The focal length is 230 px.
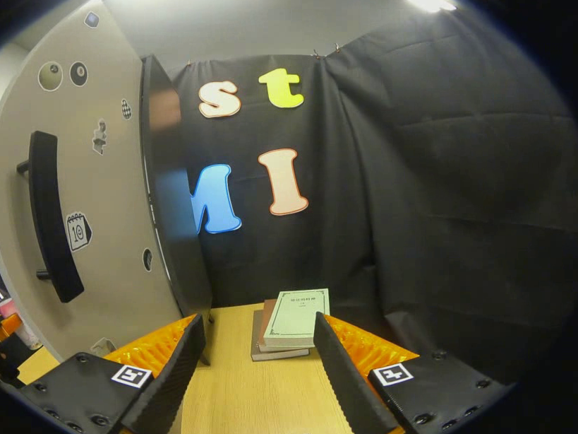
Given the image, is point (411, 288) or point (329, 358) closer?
point (329, 358)

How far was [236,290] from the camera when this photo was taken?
2.651 ft

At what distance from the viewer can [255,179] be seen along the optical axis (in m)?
0.83

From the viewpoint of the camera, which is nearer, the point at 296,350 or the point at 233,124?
the point at 296,350

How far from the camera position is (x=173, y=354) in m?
0.08

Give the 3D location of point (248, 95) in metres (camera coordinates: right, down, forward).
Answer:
(-0.152, -0.579, 0.808)

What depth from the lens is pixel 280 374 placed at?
421 millimetres

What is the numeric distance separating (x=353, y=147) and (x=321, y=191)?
0.24 m

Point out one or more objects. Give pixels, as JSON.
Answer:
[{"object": "table", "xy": [243, 403]}, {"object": "held bottle", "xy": [3, 305]}]

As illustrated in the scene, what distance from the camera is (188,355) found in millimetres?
91

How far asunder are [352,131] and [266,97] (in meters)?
0.39

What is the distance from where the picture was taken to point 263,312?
2.096 ft

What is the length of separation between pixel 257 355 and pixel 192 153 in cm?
78.3

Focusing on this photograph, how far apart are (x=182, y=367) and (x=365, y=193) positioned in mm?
843

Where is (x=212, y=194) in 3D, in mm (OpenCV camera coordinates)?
(-277, -93, 783)

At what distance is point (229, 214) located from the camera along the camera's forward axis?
2.635 ft

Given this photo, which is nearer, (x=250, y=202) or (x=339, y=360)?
(x=339, y=360)

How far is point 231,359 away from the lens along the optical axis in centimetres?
47.3
